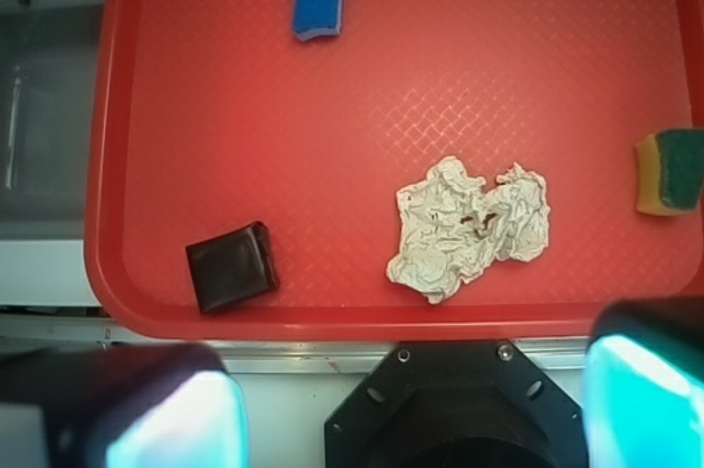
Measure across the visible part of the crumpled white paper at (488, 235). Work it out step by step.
Actual size ≈ 8.5 cm
Edge pixels: (402, 224), (549, 243)
Size in pixels = √((549 − 402)² + (243 − 224)²) = 148 px
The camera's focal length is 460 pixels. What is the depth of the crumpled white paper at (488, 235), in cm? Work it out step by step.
Depth = focal length × actual size / size in pixels = 460 × 8.5 / 148 = 26.4 cm
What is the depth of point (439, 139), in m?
0.282
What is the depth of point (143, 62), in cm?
28.8
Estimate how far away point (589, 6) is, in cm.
29.5
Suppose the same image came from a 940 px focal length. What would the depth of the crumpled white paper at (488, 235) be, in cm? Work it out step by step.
Depth = focal length × actual size / size in pixels = 940 × 8.5 / 148 = 54.0 cm
